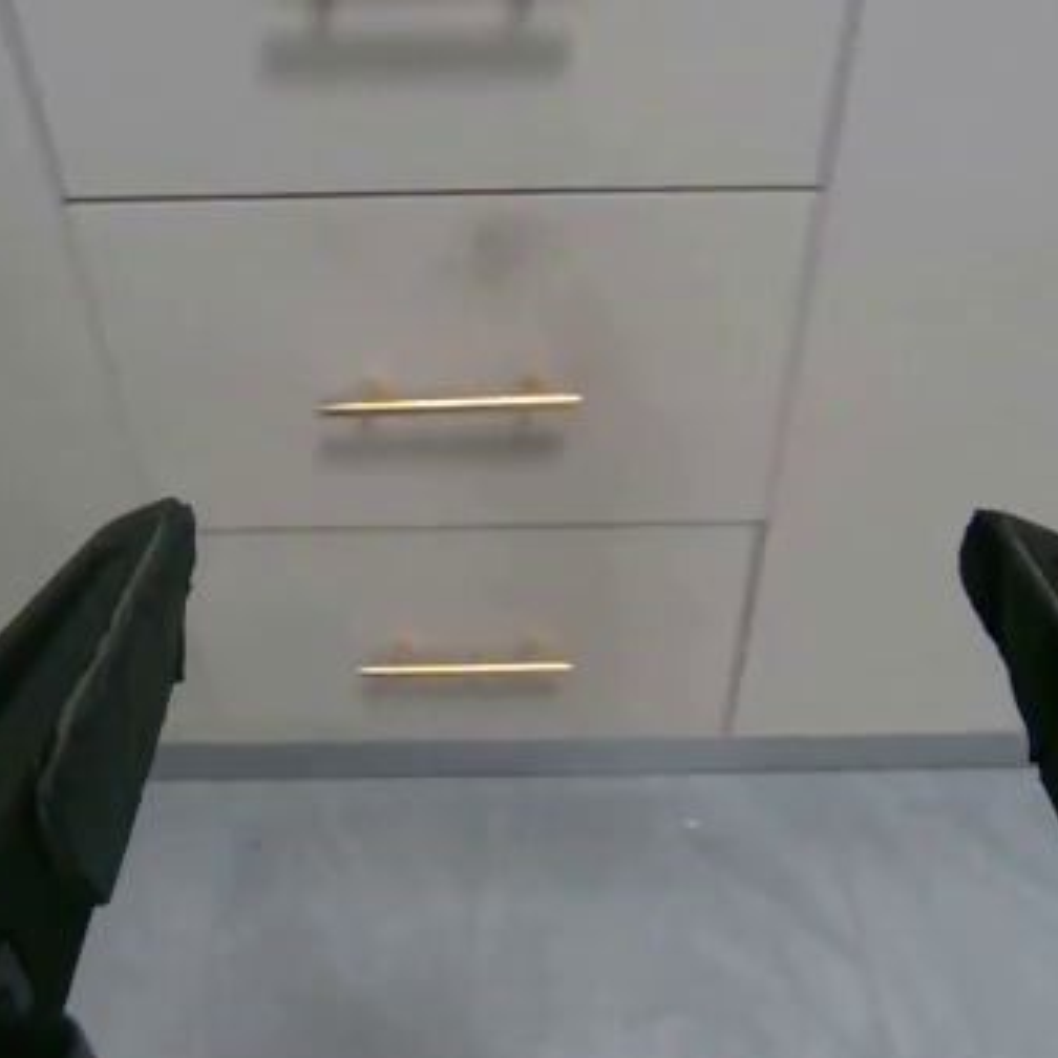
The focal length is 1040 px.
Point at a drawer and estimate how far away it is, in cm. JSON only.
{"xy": [215, 92], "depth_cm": 50.8}
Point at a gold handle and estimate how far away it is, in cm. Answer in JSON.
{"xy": [376, 404], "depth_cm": 60.2}
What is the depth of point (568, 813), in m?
0.883
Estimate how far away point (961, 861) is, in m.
0.857
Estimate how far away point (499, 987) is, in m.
0.767
